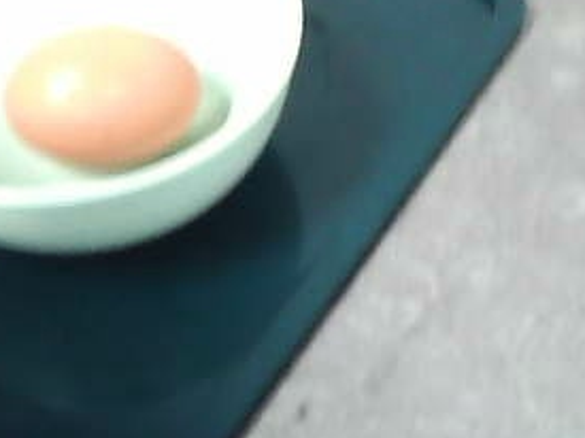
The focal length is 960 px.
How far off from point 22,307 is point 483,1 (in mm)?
204

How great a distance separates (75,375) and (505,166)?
6.15 inches

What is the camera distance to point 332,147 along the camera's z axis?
328mm

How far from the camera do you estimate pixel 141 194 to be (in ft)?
0.820

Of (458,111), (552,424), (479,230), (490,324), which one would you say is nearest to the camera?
(552,424)

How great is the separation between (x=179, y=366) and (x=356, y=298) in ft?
0.190

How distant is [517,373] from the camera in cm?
28.0

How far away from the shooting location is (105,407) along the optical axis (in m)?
0.273

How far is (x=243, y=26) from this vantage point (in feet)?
1.014

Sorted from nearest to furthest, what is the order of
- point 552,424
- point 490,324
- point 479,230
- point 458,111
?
point 552,424
point 490,324
point 479,230
point 458,111

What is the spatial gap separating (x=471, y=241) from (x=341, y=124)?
0.206 ft

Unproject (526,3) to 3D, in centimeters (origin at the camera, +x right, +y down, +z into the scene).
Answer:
(8.8, -8.2, 36.4)

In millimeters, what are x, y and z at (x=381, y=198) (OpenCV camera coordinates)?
(29, -7, 310)

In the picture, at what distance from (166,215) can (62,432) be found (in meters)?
0.066

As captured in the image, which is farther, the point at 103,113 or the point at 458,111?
the point at 458,111

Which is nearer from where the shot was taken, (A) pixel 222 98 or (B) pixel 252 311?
(B) pixel 252 311

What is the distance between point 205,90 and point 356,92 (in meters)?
0.055

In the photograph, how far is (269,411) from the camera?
0.274 meters

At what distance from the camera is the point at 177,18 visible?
330 millimetres

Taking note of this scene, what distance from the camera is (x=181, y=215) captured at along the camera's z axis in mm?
273

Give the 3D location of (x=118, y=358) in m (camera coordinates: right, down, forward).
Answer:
(-0.050, 0.041, 0.282)

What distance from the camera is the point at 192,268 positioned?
30.1cm

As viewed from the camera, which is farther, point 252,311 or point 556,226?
point 556,226
